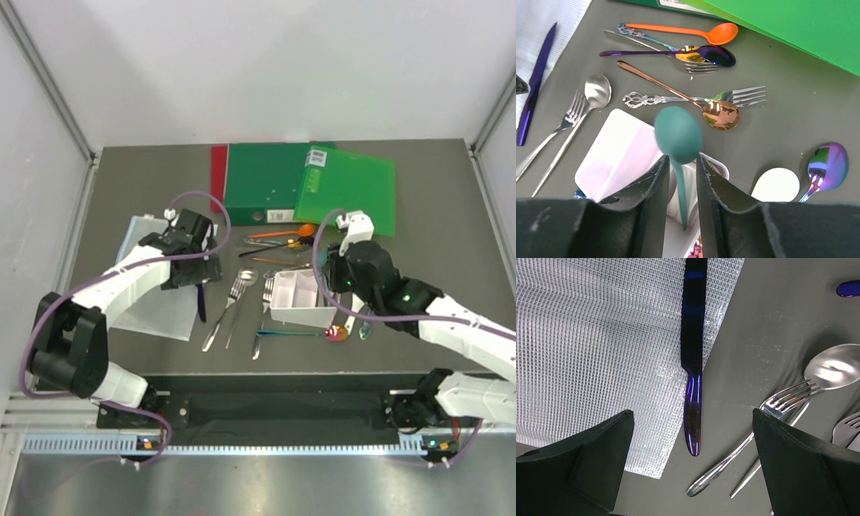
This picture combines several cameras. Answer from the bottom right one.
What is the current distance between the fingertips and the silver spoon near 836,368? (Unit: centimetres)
~13cm

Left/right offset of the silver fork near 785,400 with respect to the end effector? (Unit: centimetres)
right by 9cm

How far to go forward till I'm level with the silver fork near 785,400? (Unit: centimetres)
~4cm

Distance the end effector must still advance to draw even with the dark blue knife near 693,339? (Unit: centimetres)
~6cm

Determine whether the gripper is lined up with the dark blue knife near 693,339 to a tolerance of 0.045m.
yes

